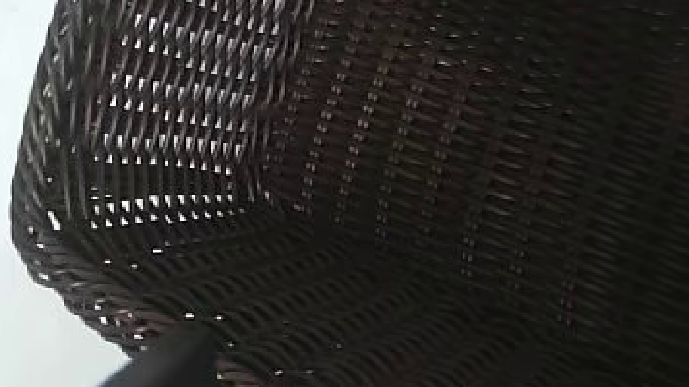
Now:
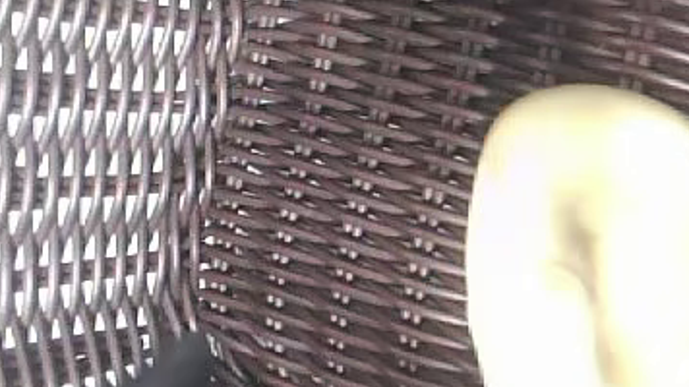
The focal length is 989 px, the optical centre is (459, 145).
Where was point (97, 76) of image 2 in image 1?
[228, 15]
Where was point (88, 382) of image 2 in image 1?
[193, 197]
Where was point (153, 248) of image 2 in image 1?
[242, 129]
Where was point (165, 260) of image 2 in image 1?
[248, 138]
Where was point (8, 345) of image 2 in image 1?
[152, 163]
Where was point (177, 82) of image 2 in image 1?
[272, 28]
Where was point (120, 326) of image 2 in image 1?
[216, 171]
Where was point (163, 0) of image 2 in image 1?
out of view
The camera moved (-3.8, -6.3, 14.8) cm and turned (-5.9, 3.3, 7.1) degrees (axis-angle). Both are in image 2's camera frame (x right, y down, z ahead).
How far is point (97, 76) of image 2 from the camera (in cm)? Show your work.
Match in image 1: (228, 15)
Lens distortion: small
Corrected for the turn = (228, 15) rotated by (5.9, -3.3, -7.1) degrees = (141, -59)
Shift in y = -59 - 76 = -135 px
Pixels from centre = -59 - 145 = -204 px
Depth = (focal length * move down - pixels from centre * move ahead) / shift = (989 * (-6.3) - (-204) * 14.8) / (-135) = (-6230.7 - (-3019.2)) / (-135) = -3211.5 / (-135) = 23.8 cm
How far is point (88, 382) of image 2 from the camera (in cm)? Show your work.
Match in image 1: (193, 197)
Lens distortion: small
Corrected for the turn = (193, 197) rotated by (5.9, -3.3, -7.1) degrees = (134, 132)
Shift in y = 132 - 382 = -250 px
Pixels from centre = 132 - 145 = -13 px
Depth = (focal length * move down - pixels from centre * move ahead) / shift = (989 * (-6.3) - (-13) * 14.8) / (-250) = (-6230.7 - (-192.4)) / (-250) = -6038.3 / (-250) = 24.2 cm
